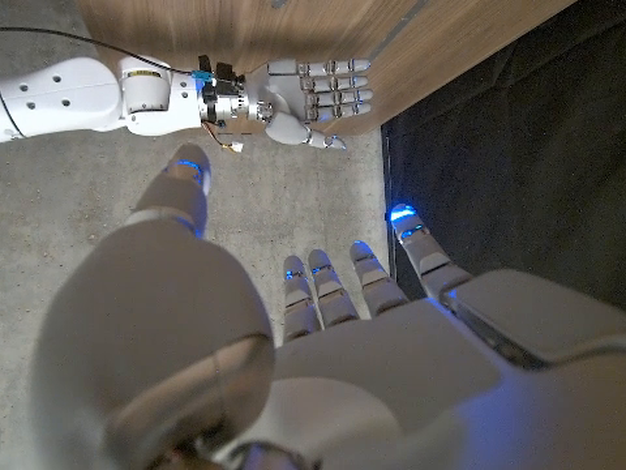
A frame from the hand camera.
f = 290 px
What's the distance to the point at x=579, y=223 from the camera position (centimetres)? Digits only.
55.9

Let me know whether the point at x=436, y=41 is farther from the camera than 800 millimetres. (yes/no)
No

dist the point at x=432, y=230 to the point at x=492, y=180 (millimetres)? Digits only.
195

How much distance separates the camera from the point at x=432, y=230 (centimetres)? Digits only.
84.0

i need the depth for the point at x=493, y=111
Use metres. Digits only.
0.672

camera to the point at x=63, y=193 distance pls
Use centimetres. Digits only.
68.5

